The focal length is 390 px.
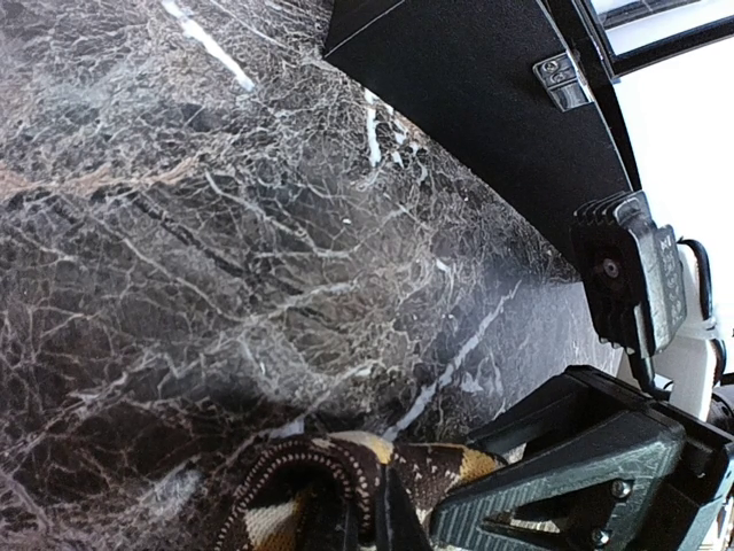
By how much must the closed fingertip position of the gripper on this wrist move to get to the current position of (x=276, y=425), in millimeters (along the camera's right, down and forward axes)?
(-24, -14, 8)

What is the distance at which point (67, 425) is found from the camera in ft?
0.208

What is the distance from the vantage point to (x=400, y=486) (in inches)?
3.17

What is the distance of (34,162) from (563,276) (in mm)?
335

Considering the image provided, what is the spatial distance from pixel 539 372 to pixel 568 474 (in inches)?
5.76

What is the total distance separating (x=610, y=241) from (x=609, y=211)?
0.010 meters

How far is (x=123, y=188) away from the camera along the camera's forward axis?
8.0cm

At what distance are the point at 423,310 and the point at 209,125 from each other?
0.102m

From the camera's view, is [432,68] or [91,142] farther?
[432,68]

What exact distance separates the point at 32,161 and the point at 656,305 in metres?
0.177

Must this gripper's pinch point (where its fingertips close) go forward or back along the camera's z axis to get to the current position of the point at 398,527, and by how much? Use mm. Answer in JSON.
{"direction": "back", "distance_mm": 27}

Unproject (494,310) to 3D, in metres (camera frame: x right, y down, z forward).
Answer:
(0.071, 0.017, 0.195)

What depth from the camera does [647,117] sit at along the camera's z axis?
574 millimetres

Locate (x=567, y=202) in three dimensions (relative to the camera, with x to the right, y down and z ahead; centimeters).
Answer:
(12.9, -4.5, 21.5)

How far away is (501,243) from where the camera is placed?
0.212 m

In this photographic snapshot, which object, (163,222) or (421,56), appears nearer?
(163,222)

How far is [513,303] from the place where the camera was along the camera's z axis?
0.700ft

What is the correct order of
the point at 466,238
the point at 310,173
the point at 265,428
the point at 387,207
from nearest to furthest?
the point at 265,428, the point at 310,173, the point at 387,207, the point at 466,238

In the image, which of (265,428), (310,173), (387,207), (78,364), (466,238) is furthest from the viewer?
(466,238)

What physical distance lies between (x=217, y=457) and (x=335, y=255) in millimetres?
69

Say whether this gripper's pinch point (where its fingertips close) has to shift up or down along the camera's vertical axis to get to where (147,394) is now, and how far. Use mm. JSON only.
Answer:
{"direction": "up", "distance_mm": 27}

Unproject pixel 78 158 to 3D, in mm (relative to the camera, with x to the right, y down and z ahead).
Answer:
(-64, -27, 72)

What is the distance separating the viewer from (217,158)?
99 millimetres

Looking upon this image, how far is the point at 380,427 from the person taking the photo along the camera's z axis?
0.127 m

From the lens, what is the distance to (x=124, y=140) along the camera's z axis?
80mm

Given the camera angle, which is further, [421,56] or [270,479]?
[421,56]

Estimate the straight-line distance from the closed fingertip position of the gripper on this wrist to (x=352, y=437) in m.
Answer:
0.014
